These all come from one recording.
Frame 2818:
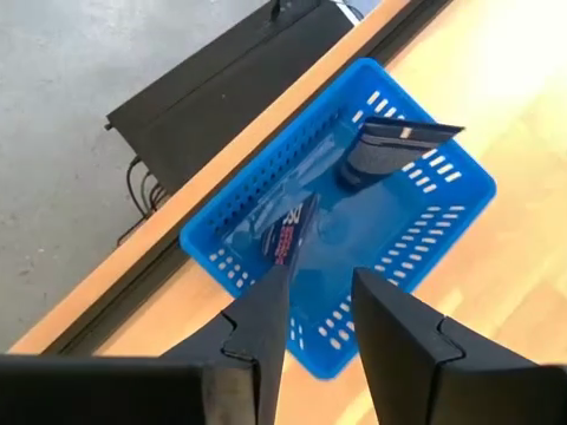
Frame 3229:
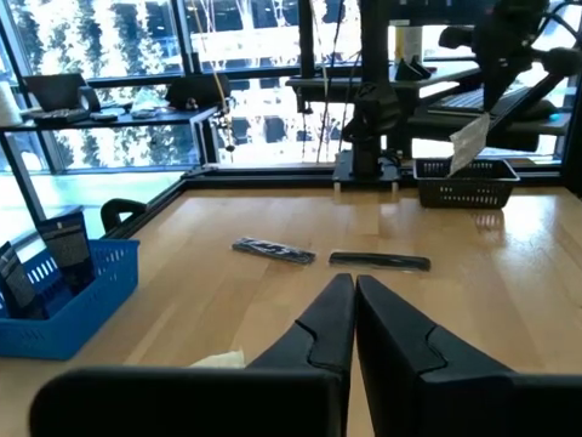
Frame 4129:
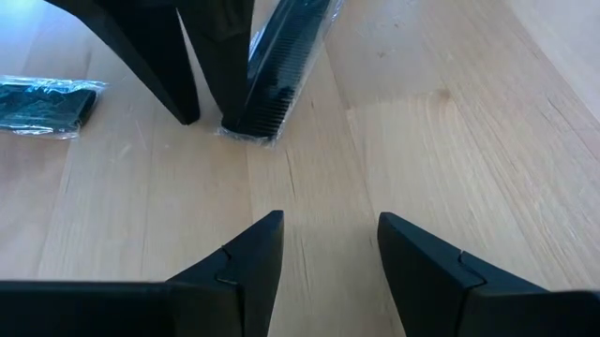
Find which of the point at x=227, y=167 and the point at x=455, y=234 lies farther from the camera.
point at x=227, y=167
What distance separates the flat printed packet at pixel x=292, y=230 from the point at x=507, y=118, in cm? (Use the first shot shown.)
19.3
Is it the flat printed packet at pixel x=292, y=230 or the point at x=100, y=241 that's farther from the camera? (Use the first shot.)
point at x=100, y=241
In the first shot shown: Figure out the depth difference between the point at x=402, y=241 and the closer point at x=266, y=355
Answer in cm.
19.6
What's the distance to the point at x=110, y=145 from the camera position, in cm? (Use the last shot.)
15.0
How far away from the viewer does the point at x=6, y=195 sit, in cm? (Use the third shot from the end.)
100.6
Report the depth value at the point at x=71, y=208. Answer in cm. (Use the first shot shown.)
101.8
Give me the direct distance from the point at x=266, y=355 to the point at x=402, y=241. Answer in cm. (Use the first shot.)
21.3
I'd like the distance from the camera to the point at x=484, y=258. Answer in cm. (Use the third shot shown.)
10.2
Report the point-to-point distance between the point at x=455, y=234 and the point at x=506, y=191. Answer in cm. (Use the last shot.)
2.6
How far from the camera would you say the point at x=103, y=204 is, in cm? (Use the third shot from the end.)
102.7
